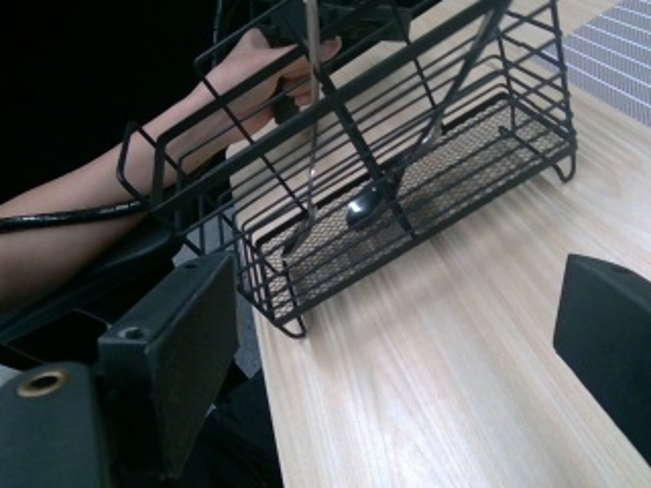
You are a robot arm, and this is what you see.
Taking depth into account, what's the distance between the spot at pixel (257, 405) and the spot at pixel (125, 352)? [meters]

0.340 metres.

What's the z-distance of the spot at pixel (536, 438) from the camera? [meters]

0.186 metres.

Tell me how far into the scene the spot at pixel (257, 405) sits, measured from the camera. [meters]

0.379 metres.

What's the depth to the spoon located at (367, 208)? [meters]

0.280 metres.

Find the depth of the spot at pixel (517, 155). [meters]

0.286 metres.

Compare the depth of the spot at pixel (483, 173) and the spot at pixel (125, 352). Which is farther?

The spot at pixel (483, 173).

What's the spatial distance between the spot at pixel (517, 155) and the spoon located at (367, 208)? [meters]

0.108 metres.

